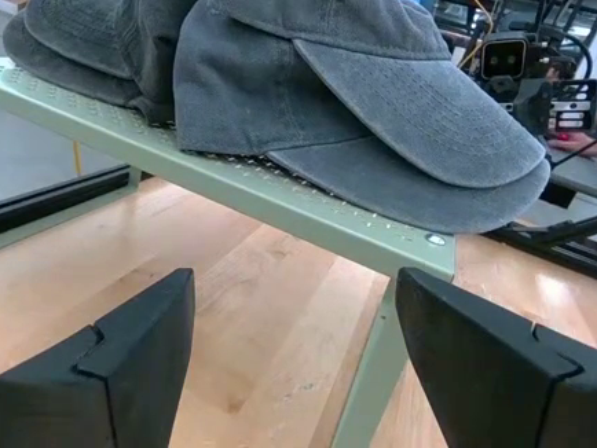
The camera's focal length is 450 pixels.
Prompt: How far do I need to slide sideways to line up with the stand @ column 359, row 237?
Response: From here, 1.4 inches right.

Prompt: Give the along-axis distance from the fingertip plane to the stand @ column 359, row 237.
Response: Close to 3.1 inches.

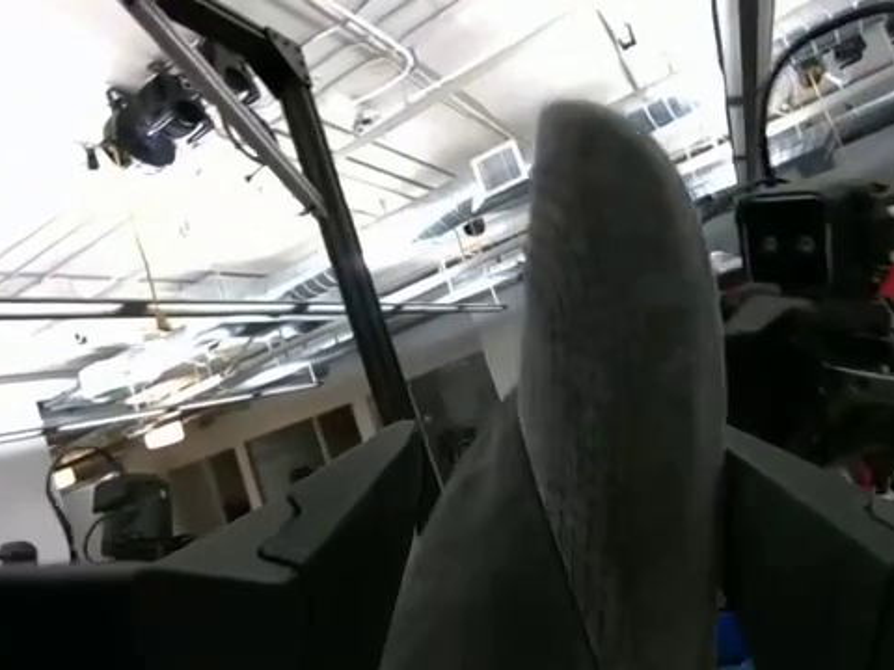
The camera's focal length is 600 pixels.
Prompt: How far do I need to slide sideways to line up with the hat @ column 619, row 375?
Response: From here, 0.3 inches right.

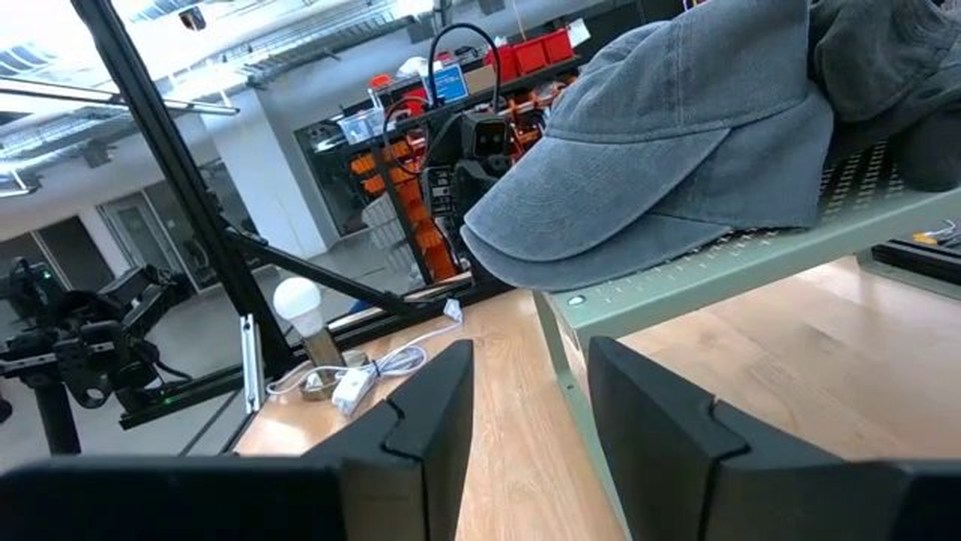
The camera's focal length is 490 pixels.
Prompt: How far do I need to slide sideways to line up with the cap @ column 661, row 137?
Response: From here, 3.1 inches right.

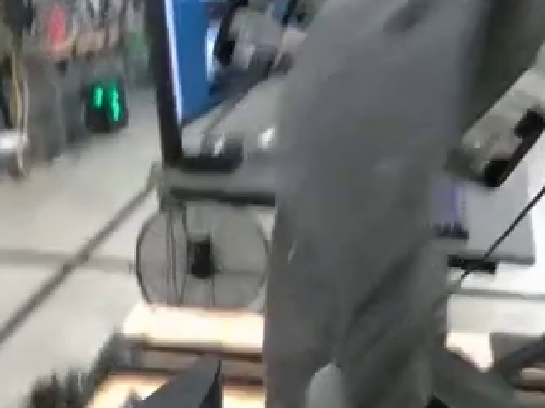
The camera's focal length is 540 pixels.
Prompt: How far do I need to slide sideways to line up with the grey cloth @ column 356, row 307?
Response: From here, 0.2 inches right.

